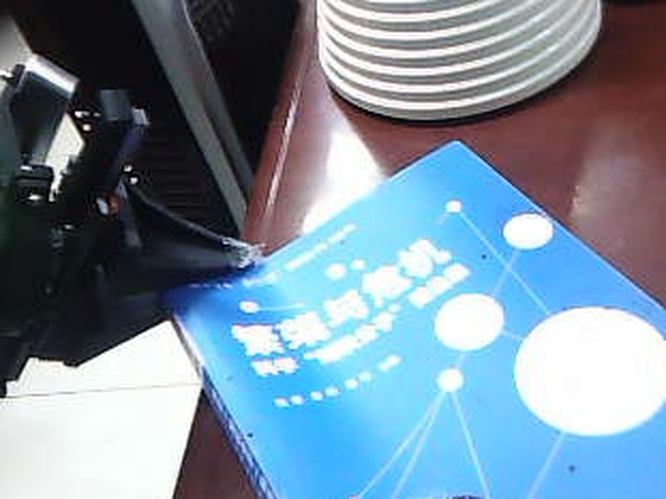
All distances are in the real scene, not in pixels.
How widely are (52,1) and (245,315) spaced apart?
21.6cm

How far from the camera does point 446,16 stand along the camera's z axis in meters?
0.484

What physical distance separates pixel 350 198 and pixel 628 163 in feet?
0.456

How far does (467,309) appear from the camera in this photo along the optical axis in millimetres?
398

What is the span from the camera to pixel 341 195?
49.8 cm

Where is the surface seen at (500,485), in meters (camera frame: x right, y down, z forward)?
(0.058, 0.082, 0.338)

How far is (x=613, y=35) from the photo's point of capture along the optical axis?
1.760ft

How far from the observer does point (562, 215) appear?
0.452 metres

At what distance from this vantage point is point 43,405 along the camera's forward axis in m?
1.501

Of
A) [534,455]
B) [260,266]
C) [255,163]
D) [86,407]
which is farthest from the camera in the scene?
[86,407]

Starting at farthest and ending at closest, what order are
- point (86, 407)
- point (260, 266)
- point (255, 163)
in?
point (86, 407)
point (255, 163)
point (260, 266)

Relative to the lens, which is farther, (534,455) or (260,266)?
(260,266)

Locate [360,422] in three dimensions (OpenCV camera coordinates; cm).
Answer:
(1.1, 6.5, 36.9)

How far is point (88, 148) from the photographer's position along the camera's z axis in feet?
1.267

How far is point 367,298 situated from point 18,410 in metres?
1.215

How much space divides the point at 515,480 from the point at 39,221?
20.3 cm

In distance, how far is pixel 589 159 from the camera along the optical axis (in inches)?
18.64

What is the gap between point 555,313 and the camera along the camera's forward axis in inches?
15.18

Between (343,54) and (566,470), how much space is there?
277 mm

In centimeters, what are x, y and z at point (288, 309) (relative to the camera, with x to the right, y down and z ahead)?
(-1.9, 2.6, 42.0)

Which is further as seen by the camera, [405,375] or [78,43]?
[78,43]

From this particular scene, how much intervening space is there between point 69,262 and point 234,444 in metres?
0.096
